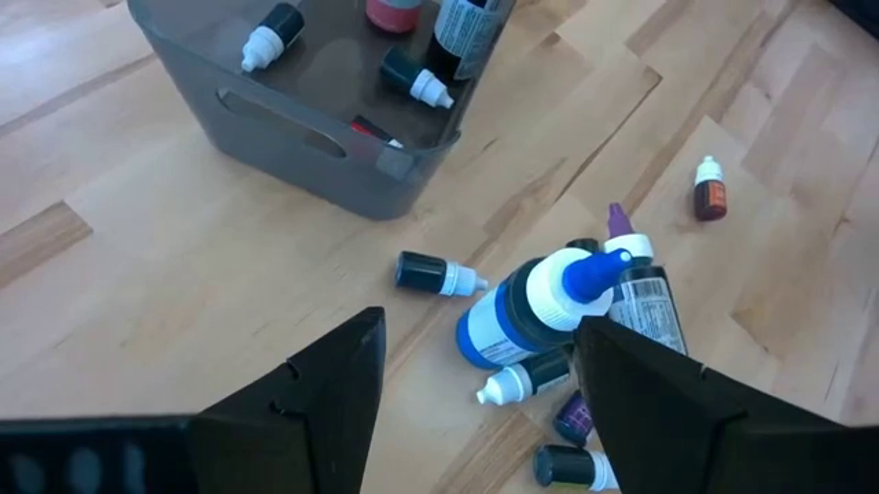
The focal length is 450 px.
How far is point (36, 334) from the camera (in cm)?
18.7
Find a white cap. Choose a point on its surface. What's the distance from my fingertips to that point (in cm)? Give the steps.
Where the fingertips would meet: pixel (484, 329), depth ≈ 11.0 cm
White cap: pixel (508, 389), depth ≈ 22.2 cm
Ahead = object depth - fingertip depth = 22.2 - 11.0 = 11.2 cm
Right of the fingertips ≈ 2.3 cm
Down from the fingertips ≈ 5.0 cm
Total distance = sqrt(ahead^2 + right^2 + down^2) = sqrt(11.2^2 + 2.3^2 + 5.0^2) = 12.5 cm
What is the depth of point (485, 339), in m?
0.204
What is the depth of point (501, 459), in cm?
22.1
